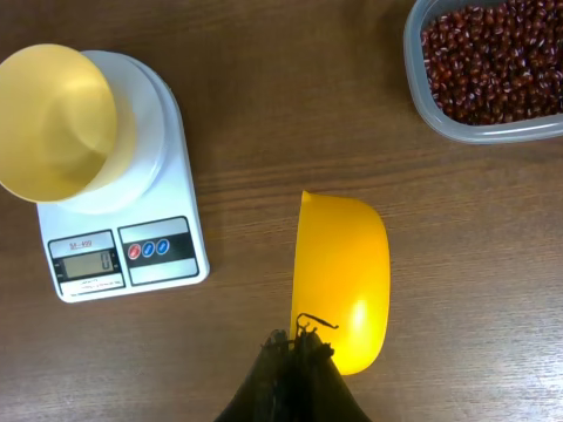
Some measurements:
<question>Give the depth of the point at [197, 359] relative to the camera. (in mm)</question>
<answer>about 361 millimetres</answer>
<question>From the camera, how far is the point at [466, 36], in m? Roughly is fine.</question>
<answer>about 0.27 metres</answer>
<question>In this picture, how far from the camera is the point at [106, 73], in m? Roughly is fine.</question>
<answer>about 0.33 metres</answer>
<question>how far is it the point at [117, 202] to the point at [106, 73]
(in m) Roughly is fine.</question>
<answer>about 0.11 metres</answer>
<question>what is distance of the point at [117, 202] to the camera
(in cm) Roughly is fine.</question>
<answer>about 34 centimetres</answer>
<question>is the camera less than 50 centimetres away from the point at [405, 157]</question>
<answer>yes</answer>
